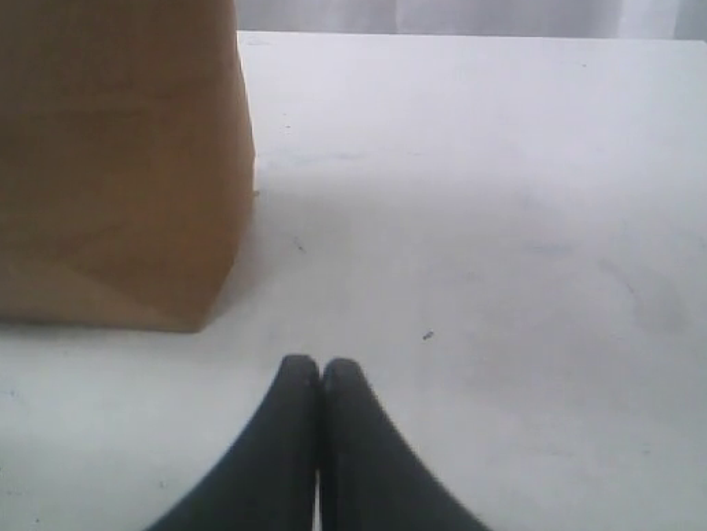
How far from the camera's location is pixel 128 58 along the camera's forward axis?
0.261 m

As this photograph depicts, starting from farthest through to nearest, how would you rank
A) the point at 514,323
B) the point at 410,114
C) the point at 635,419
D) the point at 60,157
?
the point at 410,114 > the point at 514,323 > the point at 635,419 > the point at 60,157

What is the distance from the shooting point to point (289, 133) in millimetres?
533

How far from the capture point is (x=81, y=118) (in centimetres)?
27.3

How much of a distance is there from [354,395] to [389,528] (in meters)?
0.033

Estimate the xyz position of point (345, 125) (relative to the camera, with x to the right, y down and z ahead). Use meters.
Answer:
(-0.006, -0.113, 0.542)

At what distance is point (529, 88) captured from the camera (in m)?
0.588

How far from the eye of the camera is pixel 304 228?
1.422 feet

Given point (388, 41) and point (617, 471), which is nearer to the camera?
point (617, 471)

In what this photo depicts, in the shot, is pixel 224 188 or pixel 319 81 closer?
pixel 224 188

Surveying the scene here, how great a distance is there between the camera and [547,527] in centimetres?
27.8

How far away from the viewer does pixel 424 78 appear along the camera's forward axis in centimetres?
61.0

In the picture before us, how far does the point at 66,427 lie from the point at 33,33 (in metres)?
0.177

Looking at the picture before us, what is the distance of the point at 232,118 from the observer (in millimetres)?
338

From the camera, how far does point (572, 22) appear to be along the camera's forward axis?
74.0 centimetres

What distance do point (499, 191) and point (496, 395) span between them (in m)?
0.177

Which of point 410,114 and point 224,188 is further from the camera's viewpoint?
point 410,114

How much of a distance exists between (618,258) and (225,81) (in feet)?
0.812

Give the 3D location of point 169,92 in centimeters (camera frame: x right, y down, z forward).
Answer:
(-7.8, -7.3, 28.0)

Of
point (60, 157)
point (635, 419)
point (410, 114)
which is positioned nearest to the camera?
point (60, 157)

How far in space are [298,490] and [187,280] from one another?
27.9 cm

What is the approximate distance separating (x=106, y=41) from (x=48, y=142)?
0.175 feet

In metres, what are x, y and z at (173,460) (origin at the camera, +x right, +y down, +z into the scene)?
(-0.080, 0.086, 0.302)
